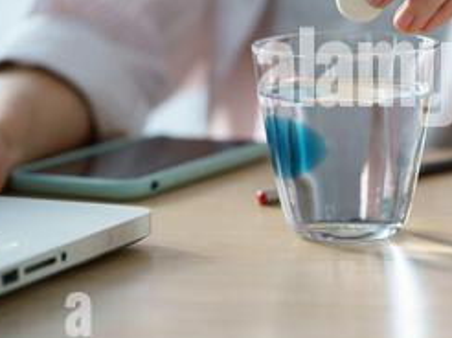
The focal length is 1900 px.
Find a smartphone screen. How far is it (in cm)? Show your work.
Position in the image: (142, 157)
Endpoints: (33, 171), (248, 142)
Size in pixels = √((248 - 33)² + (171 - 142)²) = 217 px
Physical size ≈ 11.9 cm
Depth = focal length × physical size / size in pixels = 1900 × 11.9 / 217 = 104.2 cm
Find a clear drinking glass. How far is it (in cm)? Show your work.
Position in the image: (346, 127)
Endpoints: (344, 33), (348, 239)
Size in pixels = √((348 - 344)² + (239 - 33)²) = 206 px
Physical size ≈ 9.3 cm
Depth = focal length × physical size / size in pixels = 1900 × 9.3 / 206 = 85.8 cm
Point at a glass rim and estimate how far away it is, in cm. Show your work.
Position in the image: (346, 35)
Endpoints: (250, 45), (440, 43)
Size in pixels = √((440 - 250)² + (45 - 43)²) = 190 px
Physical size ≈ 8.7 cm
Depth = focal length × physical size / size in pixels = 1900 × 8.7 / 190 = 87.0 cm
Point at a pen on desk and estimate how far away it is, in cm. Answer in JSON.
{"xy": [423, 171], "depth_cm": 101.7}
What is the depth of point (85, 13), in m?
1.177
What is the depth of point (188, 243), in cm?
88.2
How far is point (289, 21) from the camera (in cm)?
127.9
